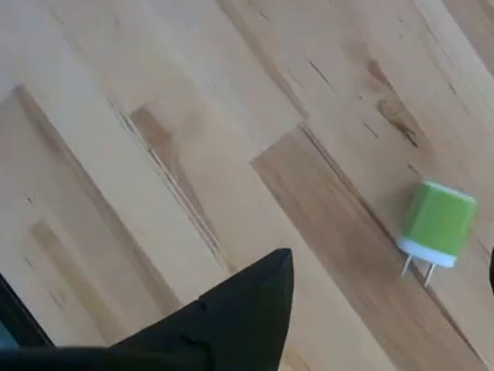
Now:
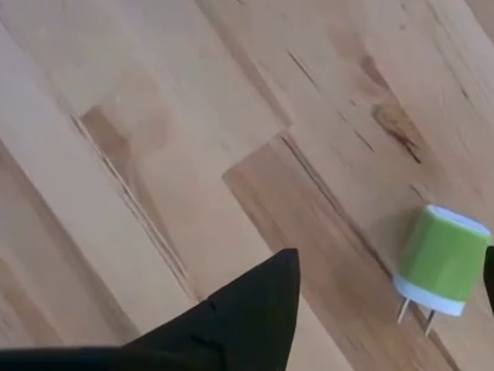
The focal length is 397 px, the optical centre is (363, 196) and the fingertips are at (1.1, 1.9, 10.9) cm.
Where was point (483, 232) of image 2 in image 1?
[469, 199]
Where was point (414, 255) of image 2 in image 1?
[413, 219]
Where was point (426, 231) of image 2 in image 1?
[423, 198]
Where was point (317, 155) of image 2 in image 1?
[331, 142]
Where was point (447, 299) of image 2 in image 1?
[441, 253]
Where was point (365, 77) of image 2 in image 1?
[371, 77]
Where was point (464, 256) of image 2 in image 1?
[454, 219]
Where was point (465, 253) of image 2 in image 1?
[455, 217]
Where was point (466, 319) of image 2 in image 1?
[457, 271]
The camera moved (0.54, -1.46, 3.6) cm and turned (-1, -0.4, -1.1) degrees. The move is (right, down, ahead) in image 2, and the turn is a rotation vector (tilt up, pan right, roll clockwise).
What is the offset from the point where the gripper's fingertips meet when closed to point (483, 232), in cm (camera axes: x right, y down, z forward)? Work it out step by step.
In image 1: (469, 199)
Lens distortion: small
Corrected for the turn = (469, 199) rotated by (1, 0.4, 1.1) degrees = (472, 194)
Shift in y = 194 - 232 = -38 px
Pixels from centre = 194 - 196 = -2 px
Depth = (focal length · move down - pixels from centre · move ahead) / shift = (397 · (-1.46) - (-2) · 3.6) / (-38) = (-579.62 - (-7.2)) / (-38) = -572.42 / (-38) = 15.1 cm
Right of the camera = (x - centre x) · depth / focal length = (483 - 363) · 15.1 / 397 = 4.6 cm
Down from the camera = (y - centre y) · depth / focal length = (232 - 196) · 15.1 / 397 = 1.4 cm
Offset = (right, down, depth) - fingertips = (4.6, 1.4, 15.1) - (1.1, 1.9, 10.9) = (3.5, -0.5, 4.2) cm
If I closed now, would that point be between the fingertips? no
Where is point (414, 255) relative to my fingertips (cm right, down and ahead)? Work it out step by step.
In image 1: (413, 219)
Lens distortion: small
Corrected for the turn = (413, 219) rotated by (1, 0.4, 1.1) degrees = (415, 213)
Shift in y = 213 - 255 = -42 px
Pixels from centre = 213 - 196 = 17 px
Depth = (focal length · move down - pixels from centre · move ahead) / shift = (397 · (-1.46) - 17 · 3.6) / (-42) = (-579.62 - 61.2) / (-42) = -640.82 / (-42) = 15.3 cm
Right of the camera = (x - centre x) · depth / focal length = (414 - 363) · 15.3 / 397 = 2.0 cm
Down from the camera = (y - centre y) · depth / focal length = (255 - 196) · 15.3 / 397 = 2.3 cm
Offset = (right, down, depth) - fingertips = (2.0, 2.3, 15.3) - (1.1, 1.9, 10.9) = (0.9, 0.4, 4.4) cm
If I closed now, would that point be between the fingertips? no
